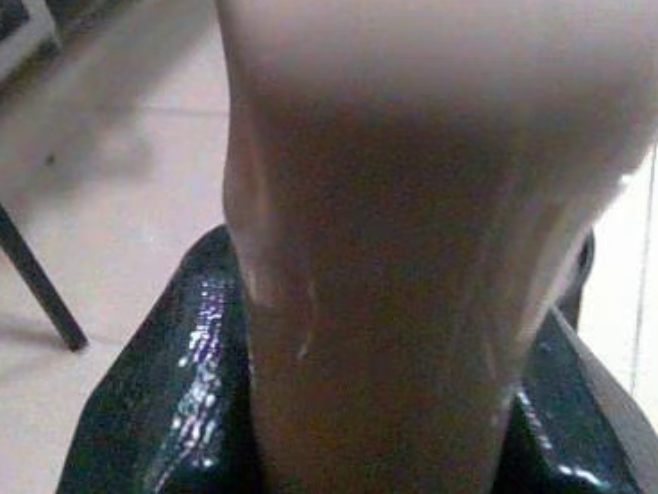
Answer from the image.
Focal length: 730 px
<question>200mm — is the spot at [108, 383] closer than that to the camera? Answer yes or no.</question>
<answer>Yes</answer>
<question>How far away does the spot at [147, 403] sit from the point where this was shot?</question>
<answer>Approx. 62mm</answer>
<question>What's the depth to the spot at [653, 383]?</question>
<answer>Approx. 809mm</answer>
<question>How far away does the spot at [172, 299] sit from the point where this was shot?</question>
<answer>Approx. 75mm</answer>
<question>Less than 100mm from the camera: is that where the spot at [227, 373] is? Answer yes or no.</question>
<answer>Yes</answer>
